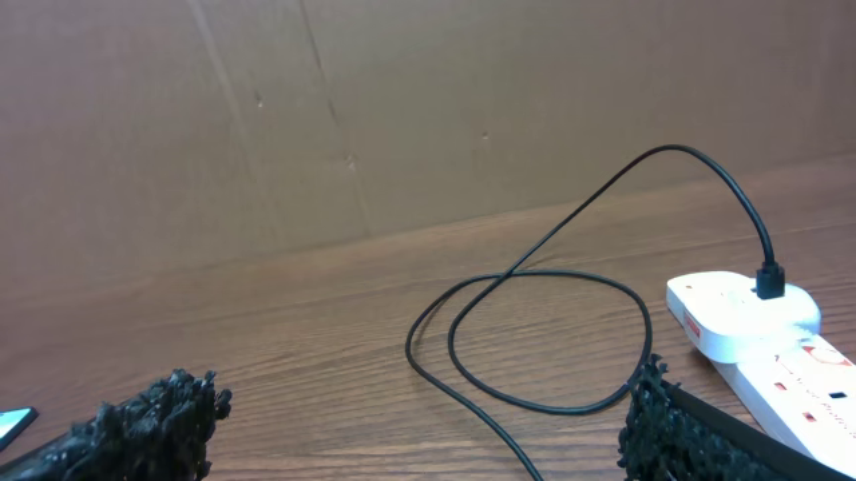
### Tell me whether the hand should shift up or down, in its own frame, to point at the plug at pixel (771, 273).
Down

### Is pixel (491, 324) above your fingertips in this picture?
Yes

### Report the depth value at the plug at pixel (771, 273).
0.268 metres

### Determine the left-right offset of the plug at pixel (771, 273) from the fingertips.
Right 0.215 metres

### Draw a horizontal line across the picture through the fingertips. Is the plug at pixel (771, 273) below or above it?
Above

